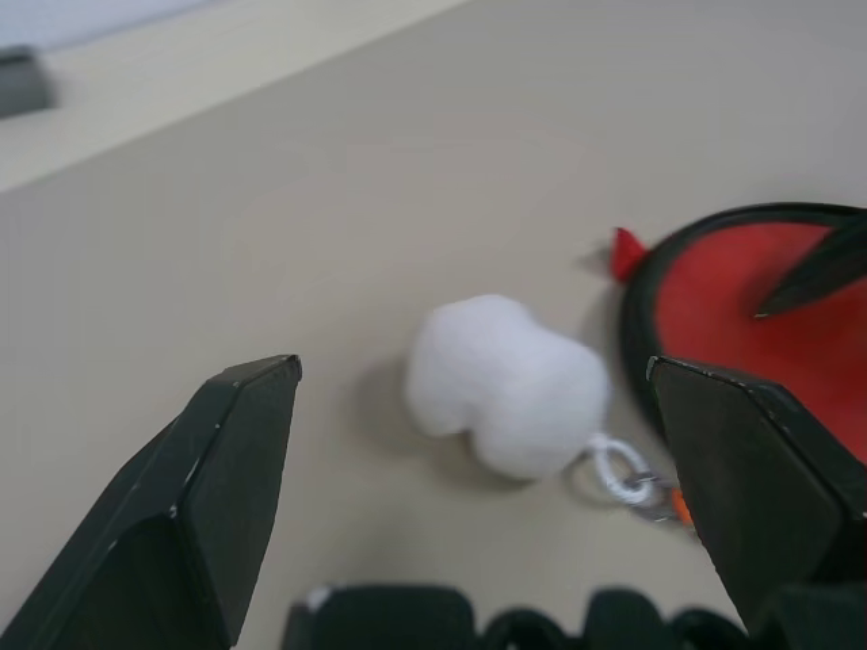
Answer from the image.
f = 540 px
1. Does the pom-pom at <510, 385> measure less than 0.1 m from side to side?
Yes.
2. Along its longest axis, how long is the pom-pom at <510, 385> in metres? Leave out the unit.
0.068
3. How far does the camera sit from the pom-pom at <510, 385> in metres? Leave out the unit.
0.170
